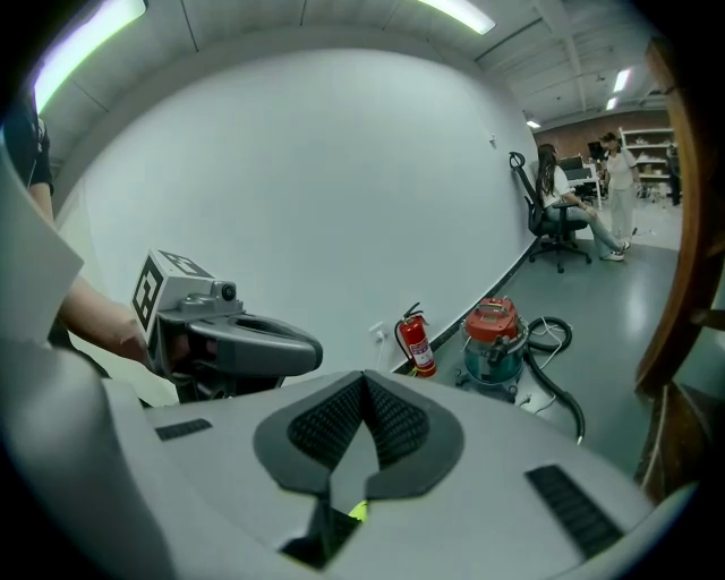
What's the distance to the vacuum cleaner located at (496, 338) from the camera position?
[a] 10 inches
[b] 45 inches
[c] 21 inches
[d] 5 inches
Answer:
[c] 21 inches
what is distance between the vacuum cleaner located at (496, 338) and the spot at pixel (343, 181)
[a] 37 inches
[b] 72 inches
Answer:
[a] 37 inches
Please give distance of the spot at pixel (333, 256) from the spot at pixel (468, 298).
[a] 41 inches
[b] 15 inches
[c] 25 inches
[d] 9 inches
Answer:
[a] 41 inches
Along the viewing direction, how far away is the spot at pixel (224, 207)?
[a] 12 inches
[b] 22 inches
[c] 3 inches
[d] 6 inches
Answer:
[b] 22 inches
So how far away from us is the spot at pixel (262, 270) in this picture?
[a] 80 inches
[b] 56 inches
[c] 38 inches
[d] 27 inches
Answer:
[d] 27 inches
